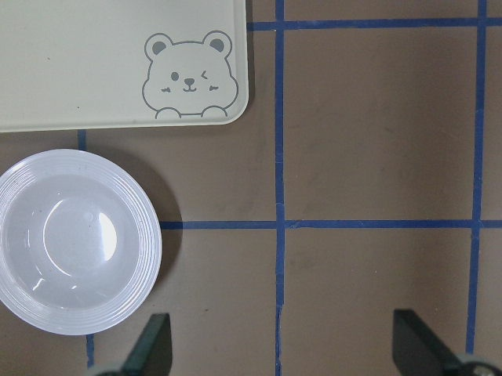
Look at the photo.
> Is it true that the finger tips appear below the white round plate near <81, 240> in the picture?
yes
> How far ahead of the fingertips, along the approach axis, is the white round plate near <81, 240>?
about 292 millimeters
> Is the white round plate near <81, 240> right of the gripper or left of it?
left
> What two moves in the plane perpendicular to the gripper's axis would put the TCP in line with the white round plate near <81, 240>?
left 228 millimeters; down 35 millimeters
